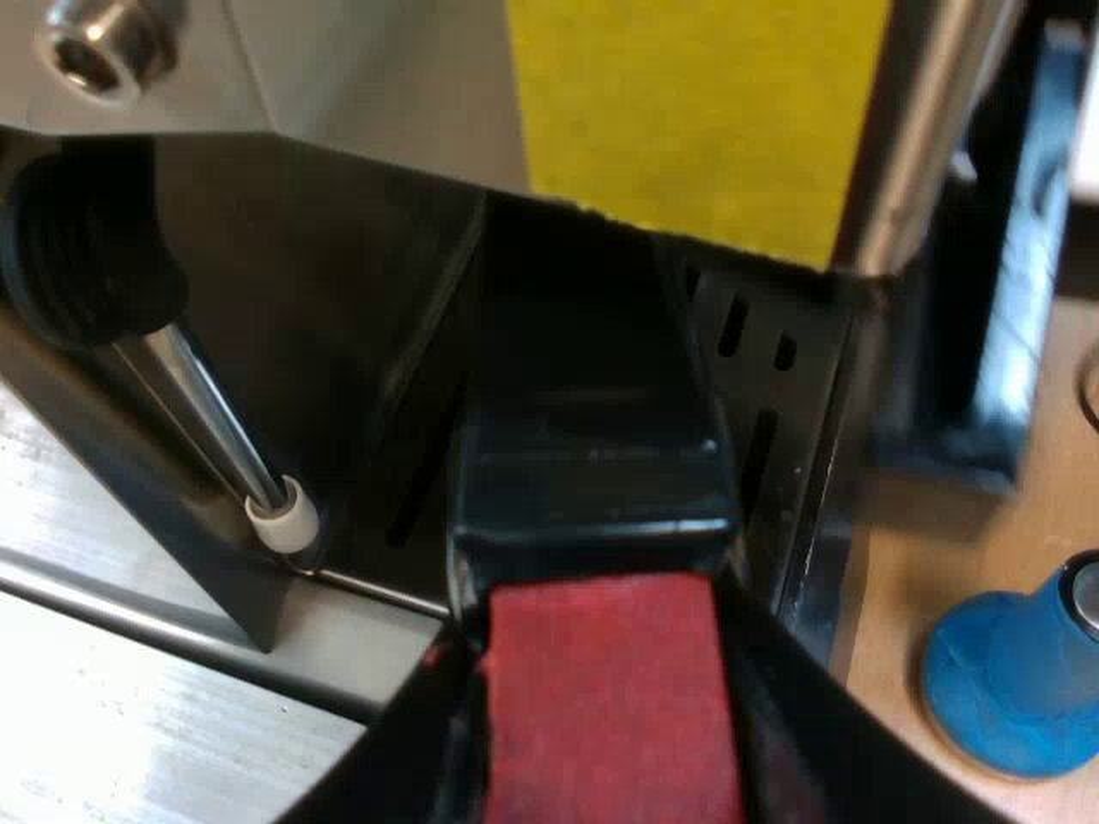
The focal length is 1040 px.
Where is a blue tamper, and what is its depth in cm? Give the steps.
Position in the image: (1013, 680)
Opposite edges: (1009, 594), (1009, 775)
Size in pixels = 775 − 594 = 181 px
Actual size ≈ 4.7 cm
Depth = focal length × actual size / size in pixels = 1040 × 4.7 / 181 = 27.0 cm
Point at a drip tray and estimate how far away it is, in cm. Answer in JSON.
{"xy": [103, 584], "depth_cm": 25.3}
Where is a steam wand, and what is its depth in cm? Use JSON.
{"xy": [229, 423], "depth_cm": 19.1}
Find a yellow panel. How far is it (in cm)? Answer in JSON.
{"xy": [687, 103], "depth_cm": 7.3}
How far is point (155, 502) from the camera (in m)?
0.196
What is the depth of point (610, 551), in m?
0.087
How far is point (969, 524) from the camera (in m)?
0.315
